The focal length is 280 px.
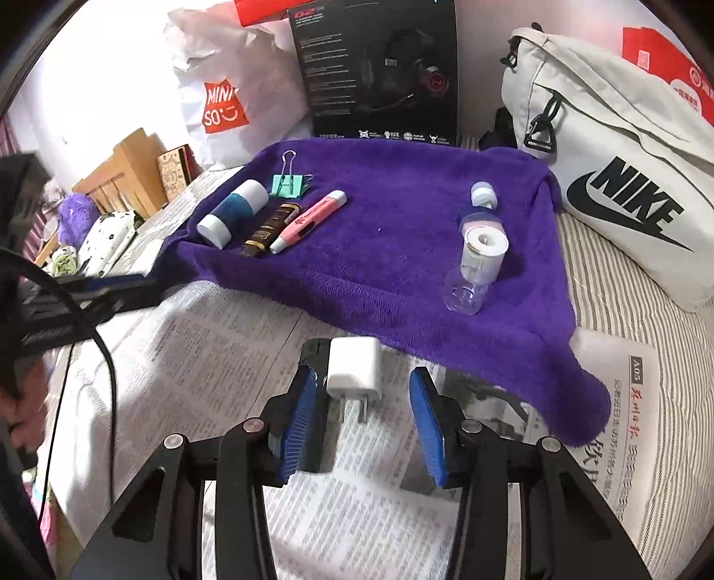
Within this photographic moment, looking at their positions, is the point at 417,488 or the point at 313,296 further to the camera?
the point at 313,296

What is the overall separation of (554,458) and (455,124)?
0.36 metres

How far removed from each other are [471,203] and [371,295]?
15.9 centimetres

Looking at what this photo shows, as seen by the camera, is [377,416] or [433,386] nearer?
[433,386]

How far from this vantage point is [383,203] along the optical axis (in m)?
0.25

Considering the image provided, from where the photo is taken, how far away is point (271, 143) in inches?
13.71

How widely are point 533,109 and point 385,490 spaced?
32.7 centimetres

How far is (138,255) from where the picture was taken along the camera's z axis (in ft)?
0.95

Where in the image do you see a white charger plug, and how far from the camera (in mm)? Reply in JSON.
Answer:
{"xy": [354, 370], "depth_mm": 135}

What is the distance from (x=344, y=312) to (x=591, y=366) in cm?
16.6

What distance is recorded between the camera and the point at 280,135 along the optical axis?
0.34 metres

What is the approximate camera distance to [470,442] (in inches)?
2.72

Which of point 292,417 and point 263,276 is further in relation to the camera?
point 263,276

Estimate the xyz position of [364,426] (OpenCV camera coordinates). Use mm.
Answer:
(1, 68, 140)

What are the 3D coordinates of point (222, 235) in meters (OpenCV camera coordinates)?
(-0.131, -0.064, 0.227)

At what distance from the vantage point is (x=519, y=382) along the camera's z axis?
12.8 cm

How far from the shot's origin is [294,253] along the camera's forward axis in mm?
221

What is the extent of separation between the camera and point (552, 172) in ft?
0.63
